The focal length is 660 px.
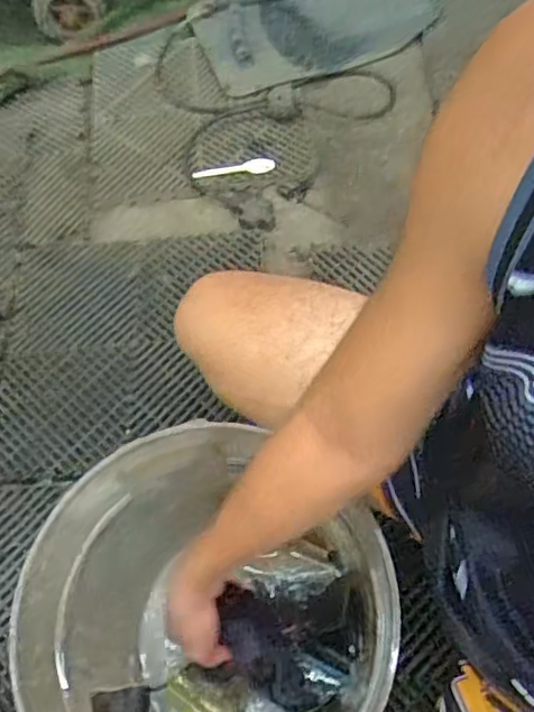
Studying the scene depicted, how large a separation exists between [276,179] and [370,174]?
15.5cm

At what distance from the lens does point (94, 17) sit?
1.281 m

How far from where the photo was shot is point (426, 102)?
3.659 ft

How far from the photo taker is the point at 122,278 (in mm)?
1056

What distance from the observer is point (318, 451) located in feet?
1.527

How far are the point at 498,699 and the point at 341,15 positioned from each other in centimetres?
118.6

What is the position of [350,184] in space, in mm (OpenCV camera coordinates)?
(136, -279, 1074)

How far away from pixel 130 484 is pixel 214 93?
0.796 meters

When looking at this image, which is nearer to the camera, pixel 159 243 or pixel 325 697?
pixel 325 697

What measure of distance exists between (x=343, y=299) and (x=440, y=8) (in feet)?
2.679

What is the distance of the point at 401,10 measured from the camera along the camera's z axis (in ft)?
3.936

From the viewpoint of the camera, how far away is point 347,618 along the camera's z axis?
74.1 cm

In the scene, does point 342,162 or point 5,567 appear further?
point 342,162

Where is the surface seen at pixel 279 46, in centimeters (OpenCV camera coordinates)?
(2.4, -57.0, 122.2)

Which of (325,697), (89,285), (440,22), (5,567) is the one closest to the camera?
(325,697)

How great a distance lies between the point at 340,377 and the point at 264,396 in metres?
0.232

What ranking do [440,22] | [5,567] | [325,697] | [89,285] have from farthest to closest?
1. [440,22]
2. [89,285]
3. [5,567]
4. [325,697]

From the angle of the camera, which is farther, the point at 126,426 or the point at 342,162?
the point at 342,162

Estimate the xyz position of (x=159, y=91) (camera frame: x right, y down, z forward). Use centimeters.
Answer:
(-19.3, -47.7, 119.8)

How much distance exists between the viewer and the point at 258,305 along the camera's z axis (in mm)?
654

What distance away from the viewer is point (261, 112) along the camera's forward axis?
3.759 feet

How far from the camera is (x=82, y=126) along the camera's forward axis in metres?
1.197

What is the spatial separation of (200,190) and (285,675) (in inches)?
29.69
